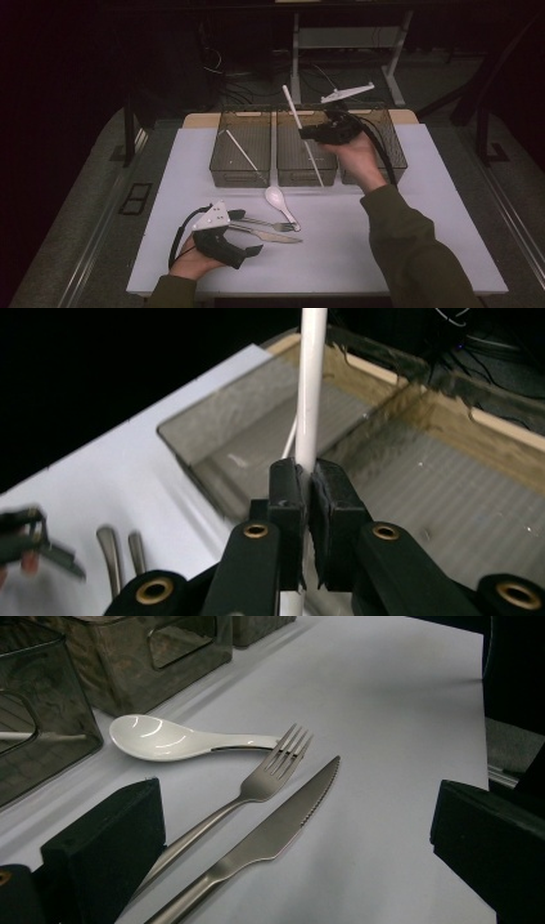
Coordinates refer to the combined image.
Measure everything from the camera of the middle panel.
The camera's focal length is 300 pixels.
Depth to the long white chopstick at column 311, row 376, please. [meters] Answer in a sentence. The range from the camera to the long white chopstick at column 311, row 376 is 0.084 m.
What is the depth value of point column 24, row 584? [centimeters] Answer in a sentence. Point column 24, row 584 sits 32.0 cm from the camera.
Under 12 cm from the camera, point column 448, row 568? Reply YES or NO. NO.
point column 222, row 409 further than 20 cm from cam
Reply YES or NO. YES.
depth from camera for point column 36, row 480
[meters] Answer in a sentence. The estimated depth of point column 36, row 480 from the camera is 0.411 m.
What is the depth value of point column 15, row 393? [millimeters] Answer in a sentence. Seen from the camera, point column 15, row 393 lies at a depth of 837 mm.
